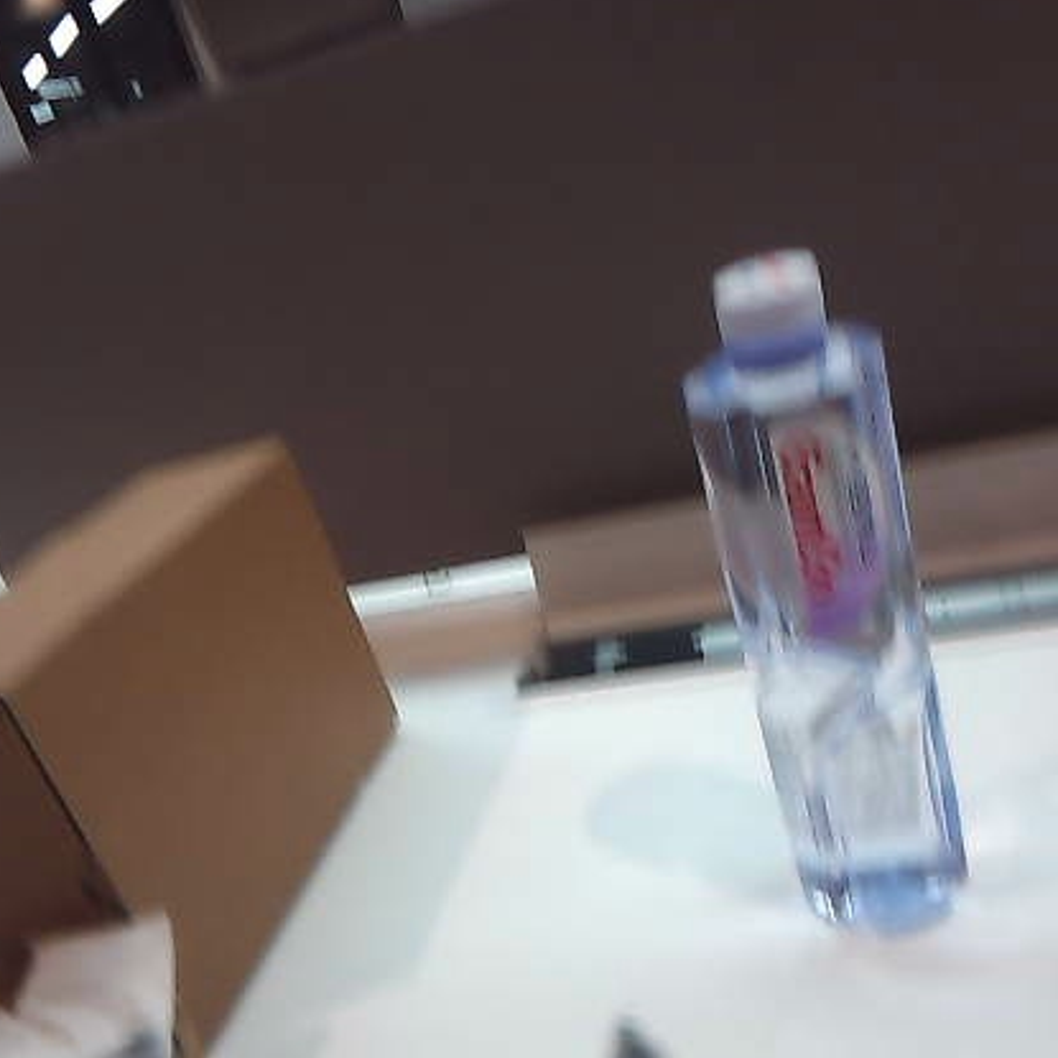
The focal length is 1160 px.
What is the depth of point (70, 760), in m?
0.42
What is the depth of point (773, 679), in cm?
39.5
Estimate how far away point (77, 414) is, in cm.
78.1
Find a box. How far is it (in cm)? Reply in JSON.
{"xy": [151, 730], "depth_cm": 46.4}
